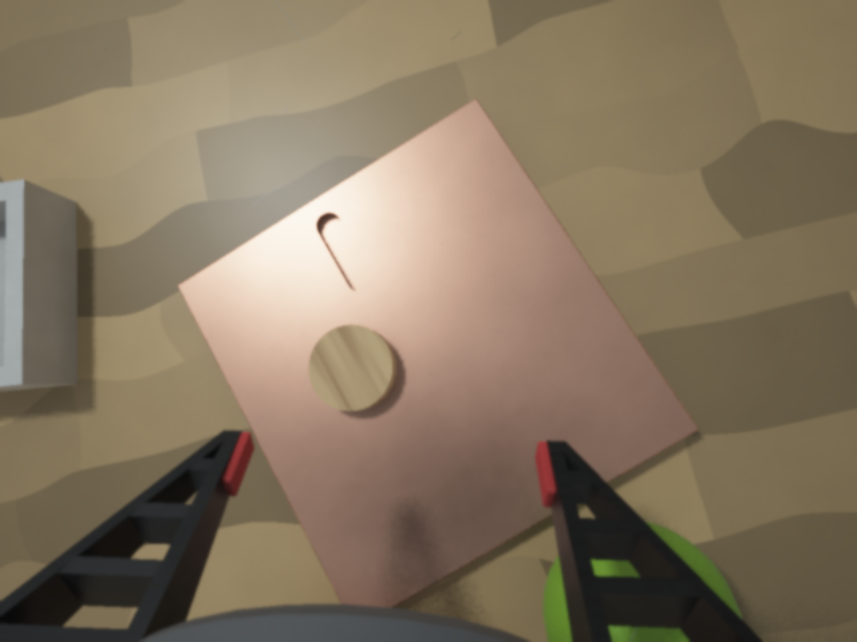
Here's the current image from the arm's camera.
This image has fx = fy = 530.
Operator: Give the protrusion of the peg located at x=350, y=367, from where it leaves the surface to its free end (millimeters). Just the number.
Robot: 8
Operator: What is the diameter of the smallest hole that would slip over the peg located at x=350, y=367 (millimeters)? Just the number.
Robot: 32
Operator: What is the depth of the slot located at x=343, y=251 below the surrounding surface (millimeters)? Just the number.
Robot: 5
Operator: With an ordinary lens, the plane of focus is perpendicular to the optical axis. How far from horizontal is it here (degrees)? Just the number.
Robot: 10
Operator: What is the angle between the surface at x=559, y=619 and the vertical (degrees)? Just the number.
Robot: 26
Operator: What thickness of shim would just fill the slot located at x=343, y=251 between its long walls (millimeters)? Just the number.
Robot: 11
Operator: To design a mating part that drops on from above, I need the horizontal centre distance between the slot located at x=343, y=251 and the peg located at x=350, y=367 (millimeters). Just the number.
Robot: 46
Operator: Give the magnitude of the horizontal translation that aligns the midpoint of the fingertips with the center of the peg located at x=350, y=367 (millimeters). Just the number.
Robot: 34
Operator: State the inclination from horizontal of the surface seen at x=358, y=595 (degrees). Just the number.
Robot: 0
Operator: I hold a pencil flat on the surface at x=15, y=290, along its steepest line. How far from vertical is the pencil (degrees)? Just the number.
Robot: 89
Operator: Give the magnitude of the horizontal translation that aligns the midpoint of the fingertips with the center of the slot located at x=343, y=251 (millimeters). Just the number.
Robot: 74
